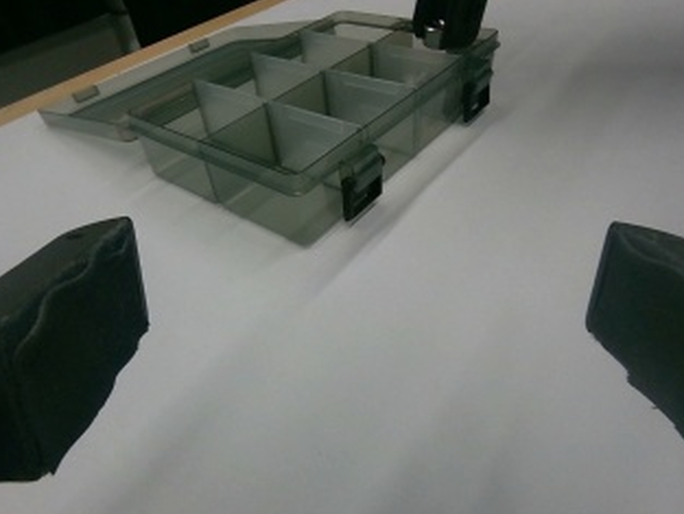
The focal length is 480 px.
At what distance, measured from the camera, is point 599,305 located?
8.5 cm

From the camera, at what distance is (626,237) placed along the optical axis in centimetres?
7.9

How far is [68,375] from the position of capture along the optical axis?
0.069 metres

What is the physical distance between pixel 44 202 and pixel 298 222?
0.547 ft

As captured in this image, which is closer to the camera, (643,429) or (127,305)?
(127,305)

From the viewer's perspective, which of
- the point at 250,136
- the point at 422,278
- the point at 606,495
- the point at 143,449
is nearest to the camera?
the point at 606,495

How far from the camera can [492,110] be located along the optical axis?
315 mm

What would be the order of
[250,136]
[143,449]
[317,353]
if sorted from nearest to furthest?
1. [143,449]
2. [317,353]
3. [250,136]

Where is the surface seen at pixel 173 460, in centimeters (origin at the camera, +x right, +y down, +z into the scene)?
(-5.4, 6.5, 14.9)

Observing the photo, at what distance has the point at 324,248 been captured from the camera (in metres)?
0.223

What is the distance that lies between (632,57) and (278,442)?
0.385 metres

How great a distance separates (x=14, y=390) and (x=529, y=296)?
0.175 meters

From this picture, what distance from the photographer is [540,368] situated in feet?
0.538

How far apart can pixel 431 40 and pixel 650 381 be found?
0.275 metres

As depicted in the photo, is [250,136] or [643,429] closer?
[643,429]

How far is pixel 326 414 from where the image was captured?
0.157m

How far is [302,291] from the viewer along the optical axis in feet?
0.663

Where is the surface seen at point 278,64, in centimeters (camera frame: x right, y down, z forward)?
(-4.0, -12.0, 29.6)

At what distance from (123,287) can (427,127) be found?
22.3 cm

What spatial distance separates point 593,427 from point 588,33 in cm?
38.9

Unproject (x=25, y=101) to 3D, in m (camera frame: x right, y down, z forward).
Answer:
(-0.280, -0.137, 0.411)

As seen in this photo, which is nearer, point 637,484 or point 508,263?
point 637,484

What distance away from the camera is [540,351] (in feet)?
0.557
